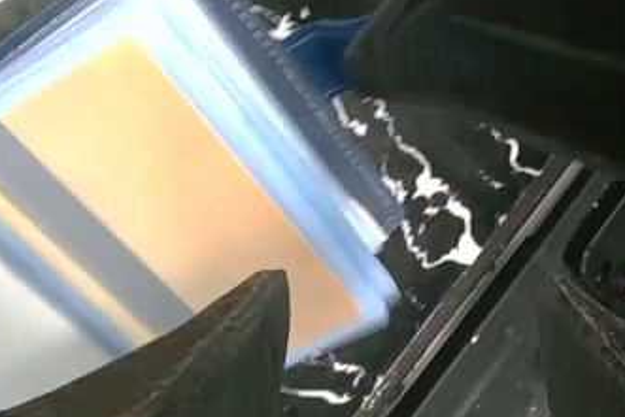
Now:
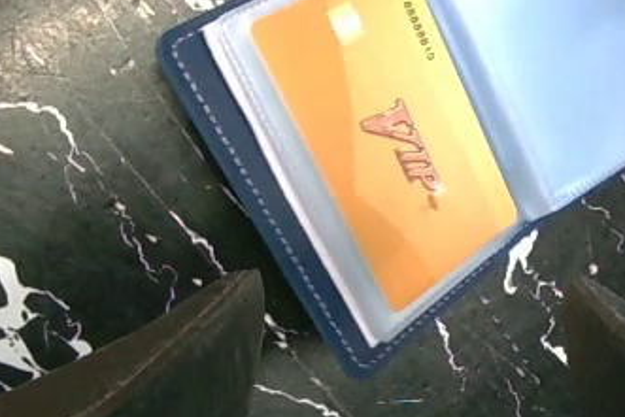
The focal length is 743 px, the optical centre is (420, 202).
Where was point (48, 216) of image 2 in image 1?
out of view
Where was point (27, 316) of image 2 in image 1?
out of view
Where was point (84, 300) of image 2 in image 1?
out of view
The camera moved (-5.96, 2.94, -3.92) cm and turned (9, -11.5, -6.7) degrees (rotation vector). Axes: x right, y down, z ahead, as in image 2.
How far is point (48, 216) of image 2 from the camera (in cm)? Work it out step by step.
Same point in image 1: out of view, so can't triangulate
Depth ≈ 19.0 cm
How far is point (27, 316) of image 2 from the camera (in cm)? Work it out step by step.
Same point in image 1: out of view, so can't triangulate
Depth ≈ 19.1 cm
